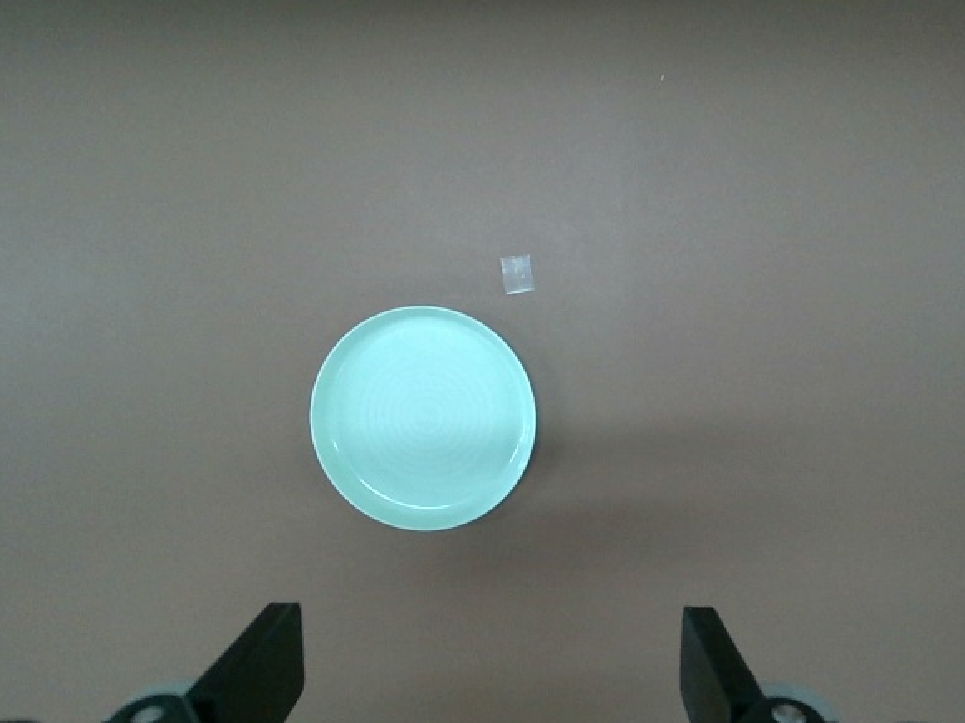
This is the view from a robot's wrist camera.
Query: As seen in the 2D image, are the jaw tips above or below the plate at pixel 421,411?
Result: below
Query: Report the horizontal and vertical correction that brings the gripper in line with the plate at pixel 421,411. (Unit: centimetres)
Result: 8.5 to the left, 0.2 up
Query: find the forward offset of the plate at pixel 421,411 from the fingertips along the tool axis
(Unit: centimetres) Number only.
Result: 37.1
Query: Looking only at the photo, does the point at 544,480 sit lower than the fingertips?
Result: no
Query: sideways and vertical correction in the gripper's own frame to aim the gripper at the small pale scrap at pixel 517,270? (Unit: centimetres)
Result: 0.5 to the left, 11.8 up
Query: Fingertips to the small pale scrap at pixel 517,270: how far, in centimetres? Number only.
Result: 39.3
